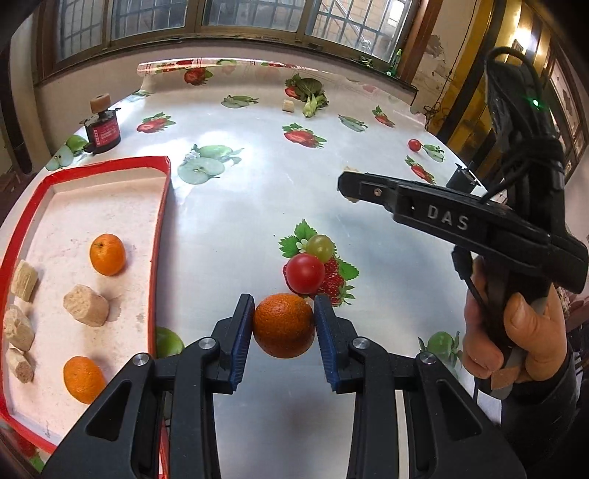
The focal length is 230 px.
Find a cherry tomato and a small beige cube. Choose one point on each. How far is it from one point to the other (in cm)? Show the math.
Cherry tomato: pixel (305, 270), depth ~ 17.6 cm
Small beige cube: pixel (92, 303), depth ~ 11.5 cm
Offset in the image plane ~ 15.5 cm
Depth offset = 17.6 - 11.5 = 6.1 cm
Total distance = sqrt(offset in the image plane**2 + depth offset**2) = sqrt(15.5**2 + 6.1**2) = 16.7 cm
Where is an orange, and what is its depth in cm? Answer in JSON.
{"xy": [283, 318], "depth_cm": 10.3}
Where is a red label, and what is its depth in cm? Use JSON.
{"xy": [107, 132], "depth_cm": 23.8}
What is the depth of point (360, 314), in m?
0.188
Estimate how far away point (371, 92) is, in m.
0.520
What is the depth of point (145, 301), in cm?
15.3
